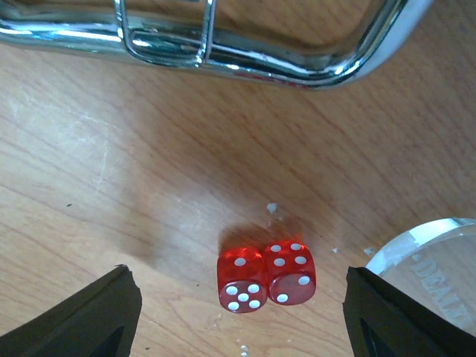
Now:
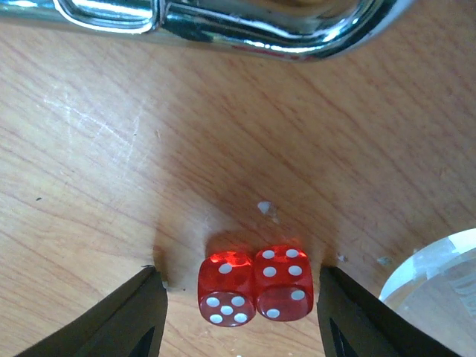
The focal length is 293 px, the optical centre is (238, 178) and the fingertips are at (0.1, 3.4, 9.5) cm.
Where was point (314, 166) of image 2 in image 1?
[314, 173]
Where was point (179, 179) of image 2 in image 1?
[200, 185]
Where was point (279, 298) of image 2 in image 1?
[288, 284]
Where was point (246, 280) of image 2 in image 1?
[259, 270]
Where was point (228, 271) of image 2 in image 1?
[243, 263]
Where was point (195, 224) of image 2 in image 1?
[212, 225]
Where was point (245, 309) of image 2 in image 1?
[259, 295]
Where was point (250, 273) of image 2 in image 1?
[262, 264]
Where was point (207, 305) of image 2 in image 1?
[226, 293]
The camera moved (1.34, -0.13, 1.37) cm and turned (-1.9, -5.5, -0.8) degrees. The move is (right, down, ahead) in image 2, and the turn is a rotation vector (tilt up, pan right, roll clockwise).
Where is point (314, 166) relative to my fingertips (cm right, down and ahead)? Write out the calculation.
Match in image 1: (314, 173)
Lens distortion: small
Corrected for the turn = (314, 173) rotated by (1.9, 5.5, 0.8) degrees = (345, 164)
Shift in x = 345 - 314 = 31 px
Pixels from centre = 345 - 238 = 107 px
Depth = (focal length * move right - pixels from centre * move ahead) / shift = (293 * 1.34 - 107 * 1.37) / 31 = (392.62 - 146.59) / 31 = 246.03 / 31 = 7.9 cm
Right of the camera = (x - centre x) * depth / focal length = (314 - 238) * 7.9 / 293 = 2.0 cm
Down from the camera = (y - centre y) * depth / focal length = (166 - 178) * 7.9 / 293 = -0.3 cm
Offset = (right, down, depth) - fingertips = (2.0, -0.3, 7.9) - (0.1, 3.4, 9.5) = (1.9, -3.7, -1.6) cm
If I closed now, would that point be between the fingertips? no
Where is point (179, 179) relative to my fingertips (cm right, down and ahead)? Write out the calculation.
Match in image 1: (200, 185)
Lens distortion: small
Corrected for the turn = (200, 185) rotated by (1.9, 5.5, 0.8) degrees = (228, 175)
Shift in x = 228 - 179 = 49 px
Pixels from centre = 228 - 238 = -10 px
Depth = (focal length * move right - pixels from centre * move ahead) / shift = (293 * 1.34 - (-10) * 1.37) / 49 = (392.62 - (-13.7)) / 49 = 406.32 / 49 = 8.3 cm
Right of the camera = (x - centre x) * depth / focal length = (179 - 238) * 8.3 / 293 = -1.7 cm
Down from the camera = (y - centre y) * depth / focal length = (179 - 178) * 8.3 / 293 = 0.0 cm
Offset = (right, down, depth) - fingertips = (-1.7, 0.0, 8.3) - (0.1, 3.4, 9.5) = (-1.8, -3.4, -1.2) cm
If I closed now, would that point be between the fingertips? no
